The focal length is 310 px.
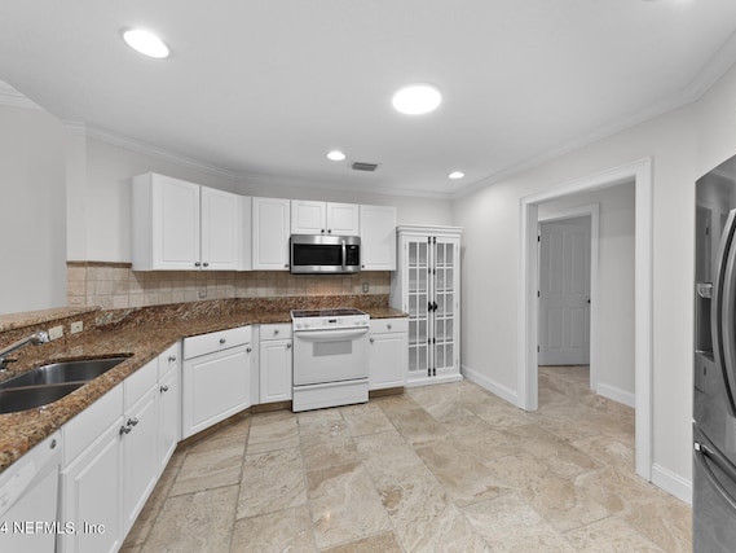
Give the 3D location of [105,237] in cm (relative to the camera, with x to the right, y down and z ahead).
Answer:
(-207, -31, 250)

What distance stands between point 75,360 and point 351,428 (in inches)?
77.4

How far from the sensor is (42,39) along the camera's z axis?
1.48m

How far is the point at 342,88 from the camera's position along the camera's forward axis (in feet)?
5.97

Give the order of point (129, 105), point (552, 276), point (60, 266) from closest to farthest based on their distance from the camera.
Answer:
point (129, 105), point (60, 266), point (552, 276)

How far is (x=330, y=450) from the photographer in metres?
2.40

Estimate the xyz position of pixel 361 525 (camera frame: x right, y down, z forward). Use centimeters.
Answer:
(-3, 134, 169)

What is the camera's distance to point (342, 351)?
3.18 m

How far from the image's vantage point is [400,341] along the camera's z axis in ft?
11.4

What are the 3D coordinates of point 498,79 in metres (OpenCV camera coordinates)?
(0.72, -1.08, 1.71)

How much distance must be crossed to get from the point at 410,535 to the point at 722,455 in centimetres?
135

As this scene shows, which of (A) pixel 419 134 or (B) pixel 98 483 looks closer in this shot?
(B) pixel 98 483

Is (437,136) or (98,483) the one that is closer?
(98,483)

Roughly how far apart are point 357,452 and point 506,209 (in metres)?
2.74

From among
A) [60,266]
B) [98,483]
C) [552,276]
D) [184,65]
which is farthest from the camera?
[552,276]

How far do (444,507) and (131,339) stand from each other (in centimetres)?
225

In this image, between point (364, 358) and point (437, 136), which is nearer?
point (437, 136)

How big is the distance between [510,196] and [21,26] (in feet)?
11.7

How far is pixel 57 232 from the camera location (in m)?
2.46

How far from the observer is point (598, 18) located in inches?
50.6

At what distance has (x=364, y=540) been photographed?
5.21ft

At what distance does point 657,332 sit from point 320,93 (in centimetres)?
257

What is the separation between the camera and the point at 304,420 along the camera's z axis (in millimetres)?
2897
